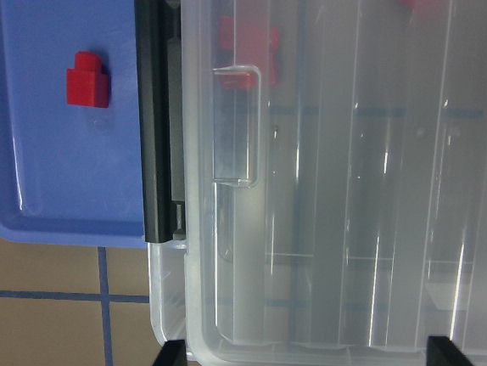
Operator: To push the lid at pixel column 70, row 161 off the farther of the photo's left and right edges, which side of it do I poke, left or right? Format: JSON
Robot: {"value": "left"}
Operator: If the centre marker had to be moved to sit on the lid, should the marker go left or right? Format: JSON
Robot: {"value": "left"}
